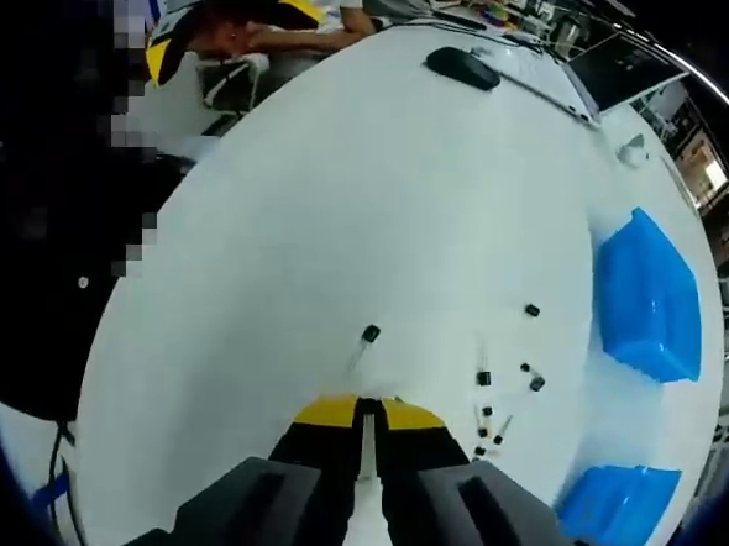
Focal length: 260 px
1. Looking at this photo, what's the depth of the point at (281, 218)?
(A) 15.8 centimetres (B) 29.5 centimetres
A
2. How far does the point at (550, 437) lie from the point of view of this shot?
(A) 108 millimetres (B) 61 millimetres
A
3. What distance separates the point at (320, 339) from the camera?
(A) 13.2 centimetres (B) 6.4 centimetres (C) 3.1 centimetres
A
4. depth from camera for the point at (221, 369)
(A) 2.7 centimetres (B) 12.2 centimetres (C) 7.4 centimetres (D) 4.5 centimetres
B
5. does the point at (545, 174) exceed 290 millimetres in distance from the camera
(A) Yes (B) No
B
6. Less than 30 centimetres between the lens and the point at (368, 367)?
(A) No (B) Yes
B
